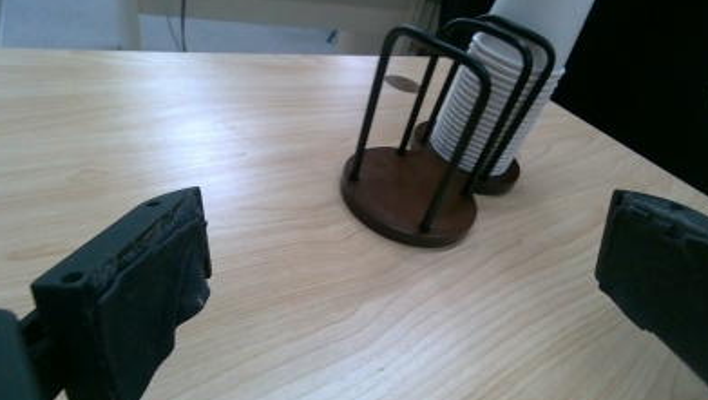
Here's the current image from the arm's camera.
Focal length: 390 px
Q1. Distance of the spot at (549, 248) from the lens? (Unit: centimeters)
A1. 30.4 cm

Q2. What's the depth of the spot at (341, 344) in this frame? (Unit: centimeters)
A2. 20.0 cm

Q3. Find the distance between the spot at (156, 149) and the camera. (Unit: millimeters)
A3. 281 mm

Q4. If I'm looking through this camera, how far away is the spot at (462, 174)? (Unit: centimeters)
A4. 33.3 cm

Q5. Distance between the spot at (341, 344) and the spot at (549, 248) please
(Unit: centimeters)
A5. 19.4 cm

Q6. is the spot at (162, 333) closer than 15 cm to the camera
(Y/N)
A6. Y

